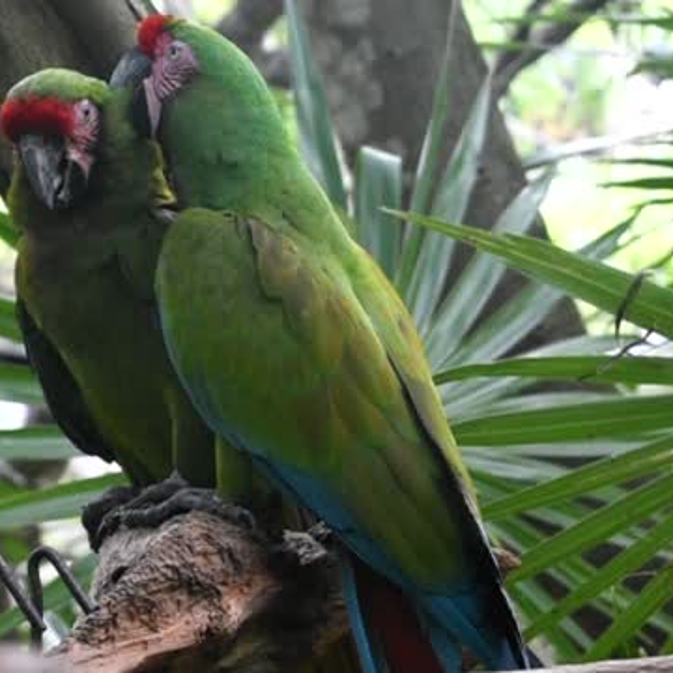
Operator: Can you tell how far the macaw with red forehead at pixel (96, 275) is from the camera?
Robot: 201.1 centimetres
